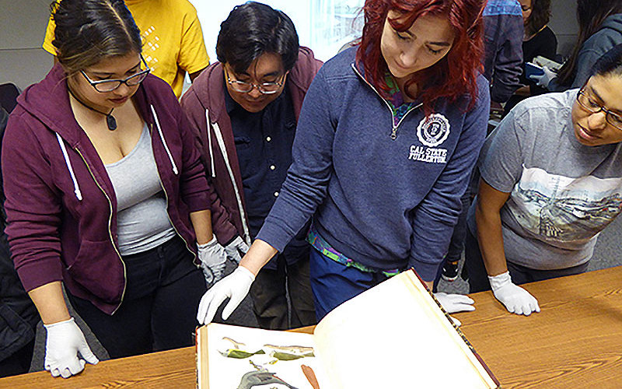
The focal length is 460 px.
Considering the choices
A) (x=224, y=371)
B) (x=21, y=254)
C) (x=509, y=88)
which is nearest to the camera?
(x=224, y=371)

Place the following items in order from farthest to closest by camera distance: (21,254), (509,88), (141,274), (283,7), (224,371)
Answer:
(283,7)
(509,88)
(141,274)
(21,254)
(224,371)

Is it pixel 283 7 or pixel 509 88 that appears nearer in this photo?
pixel 509 88

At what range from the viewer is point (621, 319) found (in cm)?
103

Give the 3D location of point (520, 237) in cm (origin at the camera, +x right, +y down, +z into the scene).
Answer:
(53, 11, 116)

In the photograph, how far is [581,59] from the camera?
1828mm

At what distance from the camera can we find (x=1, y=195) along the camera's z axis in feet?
3.53

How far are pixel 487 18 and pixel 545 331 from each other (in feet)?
4.06

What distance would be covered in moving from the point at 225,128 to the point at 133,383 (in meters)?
0.68

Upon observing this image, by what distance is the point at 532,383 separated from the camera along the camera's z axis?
2.84 ft

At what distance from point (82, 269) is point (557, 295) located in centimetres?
111

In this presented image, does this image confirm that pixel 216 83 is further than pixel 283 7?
No

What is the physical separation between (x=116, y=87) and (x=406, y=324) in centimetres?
74

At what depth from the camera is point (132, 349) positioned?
120 cm

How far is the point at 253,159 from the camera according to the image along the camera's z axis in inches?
51.7

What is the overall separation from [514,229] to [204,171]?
84cm

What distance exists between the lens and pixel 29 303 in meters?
1.11

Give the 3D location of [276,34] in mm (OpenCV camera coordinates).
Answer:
(-88, -406, 1161)

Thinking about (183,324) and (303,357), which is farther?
(183,324)

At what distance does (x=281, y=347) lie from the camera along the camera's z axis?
783 mm

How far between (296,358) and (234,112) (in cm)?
75

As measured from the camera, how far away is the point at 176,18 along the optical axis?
156 centimetres

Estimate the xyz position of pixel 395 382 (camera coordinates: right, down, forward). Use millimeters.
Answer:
(121, 269, 654)
